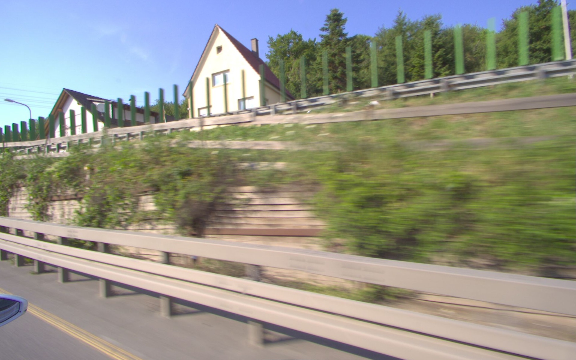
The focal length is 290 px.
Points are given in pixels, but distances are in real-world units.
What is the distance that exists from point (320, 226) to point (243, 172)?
1.61 m

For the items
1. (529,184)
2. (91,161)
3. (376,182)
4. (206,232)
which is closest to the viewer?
(529,184)

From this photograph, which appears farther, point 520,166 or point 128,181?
point 128,181

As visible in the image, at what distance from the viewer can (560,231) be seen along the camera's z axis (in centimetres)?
295

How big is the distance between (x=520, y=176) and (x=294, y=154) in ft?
9.53

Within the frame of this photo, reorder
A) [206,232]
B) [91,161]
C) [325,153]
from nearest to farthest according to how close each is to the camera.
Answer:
[325,153]
[206,232]
[91,161]

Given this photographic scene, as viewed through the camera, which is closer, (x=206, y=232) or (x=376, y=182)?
(x=376, y=182)

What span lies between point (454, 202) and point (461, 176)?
12.3 inches

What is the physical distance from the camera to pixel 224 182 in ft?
16.2

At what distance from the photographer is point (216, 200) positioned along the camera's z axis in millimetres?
5172

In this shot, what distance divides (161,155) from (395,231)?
192 inches

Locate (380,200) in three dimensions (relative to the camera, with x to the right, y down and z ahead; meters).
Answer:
(1.20, 0.19, 3.82)

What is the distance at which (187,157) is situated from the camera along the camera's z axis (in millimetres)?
5983

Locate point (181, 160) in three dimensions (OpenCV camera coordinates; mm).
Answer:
(-2059, -468, 5644)

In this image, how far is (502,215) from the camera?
305 cm

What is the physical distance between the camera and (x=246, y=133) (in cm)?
797

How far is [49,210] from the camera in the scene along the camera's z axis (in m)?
8.53

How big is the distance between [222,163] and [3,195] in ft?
33.1

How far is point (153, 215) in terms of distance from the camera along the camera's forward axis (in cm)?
617

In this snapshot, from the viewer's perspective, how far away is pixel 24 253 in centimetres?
504

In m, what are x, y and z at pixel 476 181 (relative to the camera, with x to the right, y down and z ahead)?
(2.16, -0.05, 3.38)

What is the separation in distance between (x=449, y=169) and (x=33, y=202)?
11.1m
